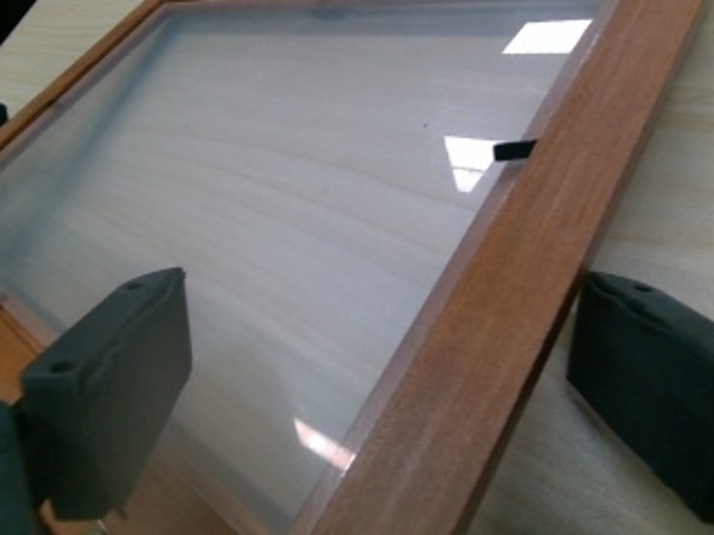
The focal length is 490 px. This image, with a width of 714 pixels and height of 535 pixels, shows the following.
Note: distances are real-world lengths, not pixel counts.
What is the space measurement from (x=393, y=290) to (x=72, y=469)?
89 mm

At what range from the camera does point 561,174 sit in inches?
3.52

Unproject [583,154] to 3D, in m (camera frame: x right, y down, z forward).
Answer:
(0.041, -0.021, 0.090)

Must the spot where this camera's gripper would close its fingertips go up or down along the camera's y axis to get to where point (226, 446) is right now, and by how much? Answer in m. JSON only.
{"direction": "down", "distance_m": 0.041}

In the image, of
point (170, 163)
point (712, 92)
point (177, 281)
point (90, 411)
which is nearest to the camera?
point (90, 411)

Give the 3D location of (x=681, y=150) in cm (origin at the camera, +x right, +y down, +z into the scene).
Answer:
(7.8, -2.8, 11.9)

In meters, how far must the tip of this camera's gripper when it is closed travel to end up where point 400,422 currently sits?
0.040

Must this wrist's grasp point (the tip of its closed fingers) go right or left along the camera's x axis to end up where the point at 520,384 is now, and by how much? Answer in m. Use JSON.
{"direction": "right", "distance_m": 0.020}

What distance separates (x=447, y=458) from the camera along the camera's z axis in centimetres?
7.2

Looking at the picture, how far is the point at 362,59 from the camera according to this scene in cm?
18.5

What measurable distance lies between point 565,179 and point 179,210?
15.1 cm

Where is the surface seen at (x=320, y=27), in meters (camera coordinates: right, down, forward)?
(-0.016, -0.103, 0.206)

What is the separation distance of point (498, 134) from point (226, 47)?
0.506 ft

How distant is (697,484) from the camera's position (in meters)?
0.068

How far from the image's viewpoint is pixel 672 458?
0.071m

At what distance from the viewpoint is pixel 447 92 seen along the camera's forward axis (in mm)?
159

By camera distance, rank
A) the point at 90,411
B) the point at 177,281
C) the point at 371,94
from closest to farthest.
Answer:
the point at 90,411 → the point at 177,281 → the point at 371,94

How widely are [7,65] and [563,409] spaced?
0.459 meters

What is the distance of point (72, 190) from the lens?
237mm

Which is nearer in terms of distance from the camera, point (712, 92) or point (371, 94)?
point (712, 92)

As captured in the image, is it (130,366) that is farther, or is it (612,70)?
(612,70)

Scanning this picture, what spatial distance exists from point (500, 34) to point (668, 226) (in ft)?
0.280

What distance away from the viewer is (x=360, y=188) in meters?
0.157

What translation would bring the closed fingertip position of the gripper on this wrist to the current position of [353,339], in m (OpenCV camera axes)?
(-0.005, 0.014, 0.022)

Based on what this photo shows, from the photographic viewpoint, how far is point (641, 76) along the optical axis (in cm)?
9.4

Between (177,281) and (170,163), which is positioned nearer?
(177,281)
